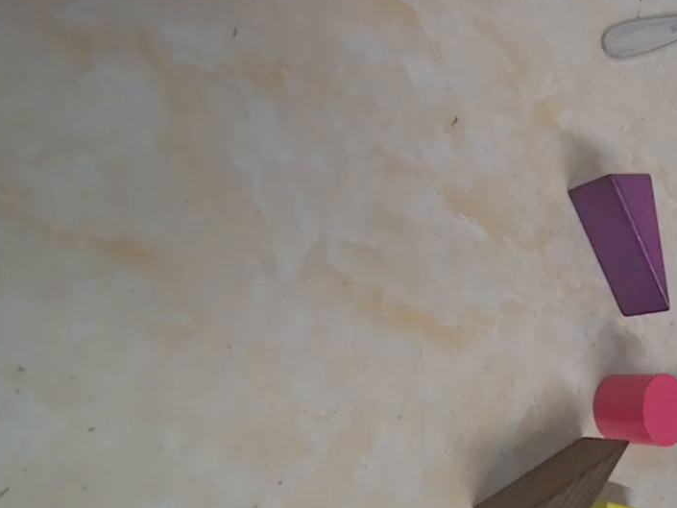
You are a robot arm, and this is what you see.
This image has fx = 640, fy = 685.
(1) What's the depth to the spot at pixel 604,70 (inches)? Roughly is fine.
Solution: The spot at pixel 604,70 lies at roughly 12 inches from the camera.
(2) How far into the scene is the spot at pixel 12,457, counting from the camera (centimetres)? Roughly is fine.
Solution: Seen from the camera, the spot at pixel 12,457 lies at a depth of 19 centimetres.
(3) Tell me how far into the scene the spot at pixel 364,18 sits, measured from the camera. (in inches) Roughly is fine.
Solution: The range from the camera to the spot at pixel 364,18 is 10 inches.
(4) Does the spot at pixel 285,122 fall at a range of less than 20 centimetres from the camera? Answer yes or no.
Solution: No.
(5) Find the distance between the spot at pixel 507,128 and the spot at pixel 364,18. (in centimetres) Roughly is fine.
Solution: The straight-line distance between the spot at pixel 507,128 and the spot at pixel 364,18 is 7 centimetres.
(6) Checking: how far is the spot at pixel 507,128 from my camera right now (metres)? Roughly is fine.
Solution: From the lens, the spot at pixel 507,128 is about 0.28 metres away.
